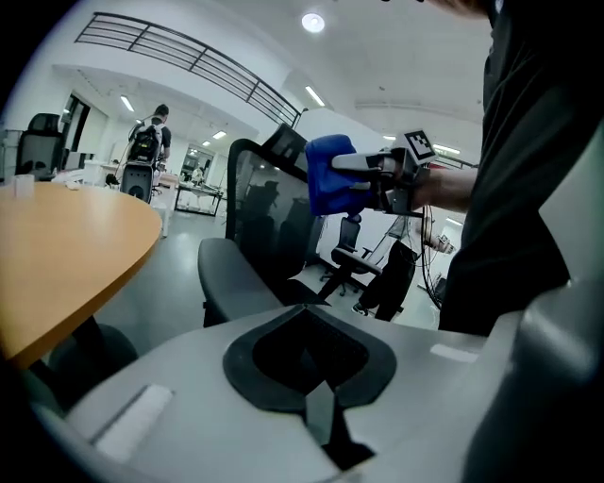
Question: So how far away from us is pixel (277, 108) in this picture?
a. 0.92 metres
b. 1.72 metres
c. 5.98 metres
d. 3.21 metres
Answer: d

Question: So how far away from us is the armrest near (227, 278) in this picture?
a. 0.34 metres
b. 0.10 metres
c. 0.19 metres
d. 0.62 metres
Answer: c

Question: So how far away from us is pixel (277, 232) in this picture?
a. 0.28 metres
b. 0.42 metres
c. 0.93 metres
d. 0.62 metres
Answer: d

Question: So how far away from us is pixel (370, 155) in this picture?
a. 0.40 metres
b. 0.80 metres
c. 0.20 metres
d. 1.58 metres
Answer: c

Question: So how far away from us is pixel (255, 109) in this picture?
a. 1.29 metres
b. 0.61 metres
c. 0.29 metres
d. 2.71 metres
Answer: d

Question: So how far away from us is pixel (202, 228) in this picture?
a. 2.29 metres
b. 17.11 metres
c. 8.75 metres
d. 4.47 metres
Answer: a

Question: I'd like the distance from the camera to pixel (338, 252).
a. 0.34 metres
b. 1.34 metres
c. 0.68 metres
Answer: c

